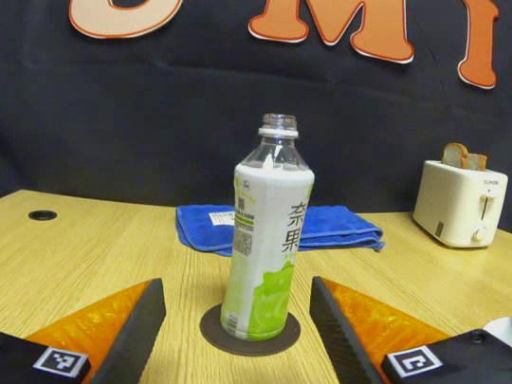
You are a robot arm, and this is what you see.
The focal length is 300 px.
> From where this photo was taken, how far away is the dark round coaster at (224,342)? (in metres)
0.212
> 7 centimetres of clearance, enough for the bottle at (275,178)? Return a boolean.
True
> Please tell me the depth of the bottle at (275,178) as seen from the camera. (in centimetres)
19.4
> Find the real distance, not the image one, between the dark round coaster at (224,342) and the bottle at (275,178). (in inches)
6.6
